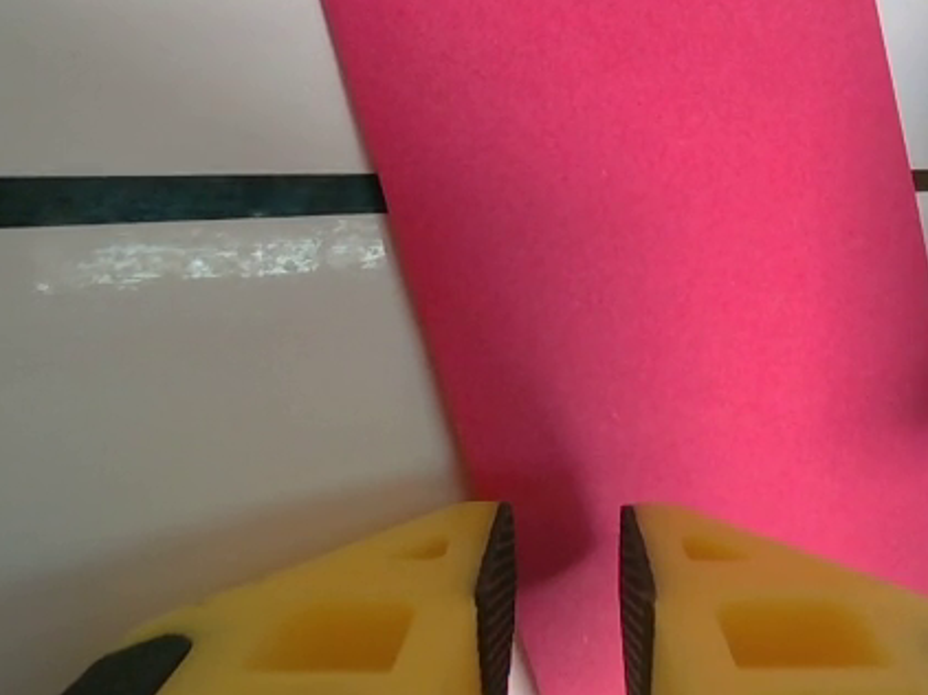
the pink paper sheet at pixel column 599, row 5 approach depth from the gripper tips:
3.6 cm.
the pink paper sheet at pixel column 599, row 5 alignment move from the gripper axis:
0.4 cm to the right; 5.0 cm up.
